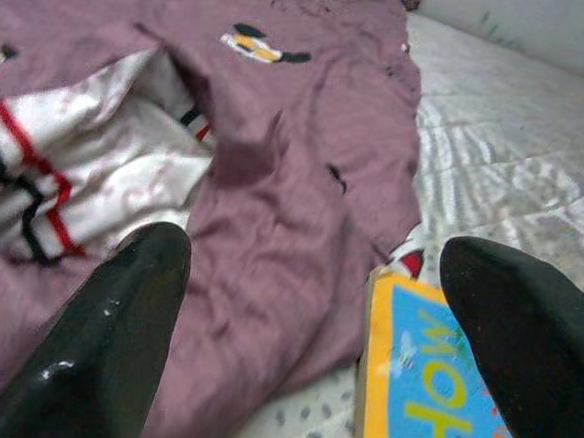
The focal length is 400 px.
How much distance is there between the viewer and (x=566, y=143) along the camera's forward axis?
2.368 feet

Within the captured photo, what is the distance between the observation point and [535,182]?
559 mm

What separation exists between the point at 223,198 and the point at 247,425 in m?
0.137

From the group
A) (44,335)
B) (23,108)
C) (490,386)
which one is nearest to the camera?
(44,335)

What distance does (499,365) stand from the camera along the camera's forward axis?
77mm

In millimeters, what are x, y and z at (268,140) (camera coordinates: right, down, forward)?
(-15, -53, 273)

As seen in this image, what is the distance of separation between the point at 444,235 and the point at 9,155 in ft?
1.189

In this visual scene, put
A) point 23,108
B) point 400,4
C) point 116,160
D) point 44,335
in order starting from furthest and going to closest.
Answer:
point 400,4, point 116,160, point 23,108, point 44,335

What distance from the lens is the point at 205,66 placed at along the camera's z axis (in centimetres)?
26.2

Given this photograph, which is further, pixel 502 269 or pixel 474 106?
pixel 474 106

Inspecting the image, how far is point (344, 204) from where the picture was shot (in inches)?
11.15

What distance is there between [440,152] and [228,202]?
1.246 feet

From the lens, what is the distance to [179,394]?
17.2cm

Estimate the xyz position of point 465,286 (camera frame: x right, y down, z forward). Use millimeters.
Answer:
(39, 15, 90)

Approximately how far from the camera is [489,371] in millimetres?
80

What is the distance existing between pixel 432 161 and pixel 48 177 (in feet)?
1.423

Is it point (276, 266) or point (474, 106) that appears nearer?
point (276, 266)

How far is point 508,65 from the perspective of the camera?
1.057m

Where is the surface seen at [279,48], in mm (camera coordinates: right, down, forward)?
(-19, -265, 622)

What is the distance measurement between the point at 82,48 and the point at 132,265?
0.239m

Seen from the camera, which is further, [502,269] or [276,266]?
[276,266]

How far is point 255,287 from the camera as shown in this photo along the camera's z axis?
21.8 cm
